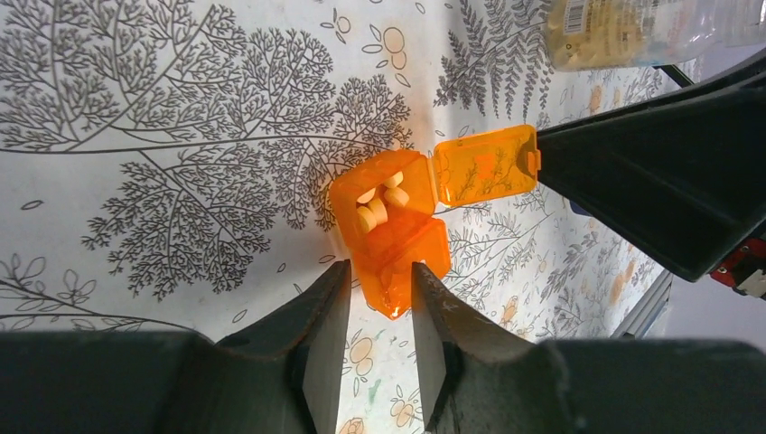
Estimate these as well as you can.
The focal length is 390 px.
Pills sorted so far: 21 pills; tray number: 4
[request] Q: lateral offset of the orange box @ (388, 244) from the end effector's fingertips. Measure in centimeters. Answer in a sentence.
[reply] The TCP must translate sideways to align with the orange box @ (388, 244), by 0.4 cm to the right.
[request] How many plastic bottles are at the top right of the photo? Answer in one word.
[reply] One
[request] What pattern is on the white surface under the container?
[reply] It has a printed pattern of leafy branches and ferns.
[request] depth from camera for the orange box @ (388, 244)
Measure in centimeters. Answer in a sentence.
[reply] From the lens, the orange box @ (388, 244) is about 14.4 cm away.
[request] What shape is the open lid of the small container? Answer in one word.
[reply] Rectangular
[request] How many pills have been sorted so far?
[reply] 21 pills have been sorted so far.
